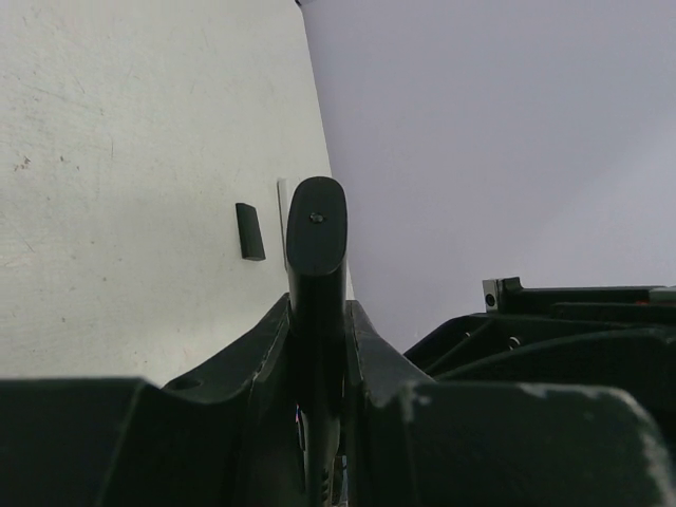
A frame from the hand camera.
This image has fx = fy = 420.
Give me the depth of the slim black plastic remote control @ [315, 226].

0.095 m or so.

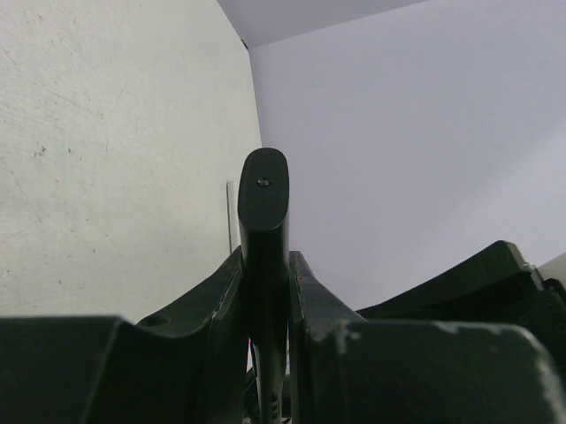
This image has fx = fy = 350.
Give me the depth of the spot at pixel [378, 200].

0.828 m or so.

